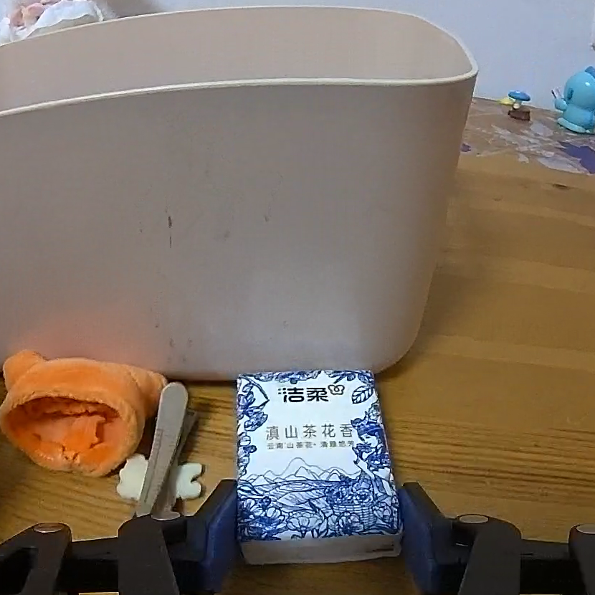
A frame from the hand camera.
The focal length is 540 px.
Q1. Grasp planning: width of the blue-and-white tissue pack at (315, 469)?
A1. 42 mm

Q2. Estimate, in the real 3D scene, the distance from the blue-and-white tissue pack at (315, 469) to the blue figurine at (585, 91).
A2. 510 mm

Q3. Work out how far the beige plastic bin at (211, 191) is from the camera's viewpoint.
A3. 137 mm

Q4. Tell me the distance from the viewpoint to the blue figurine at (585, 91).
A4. 443 mm

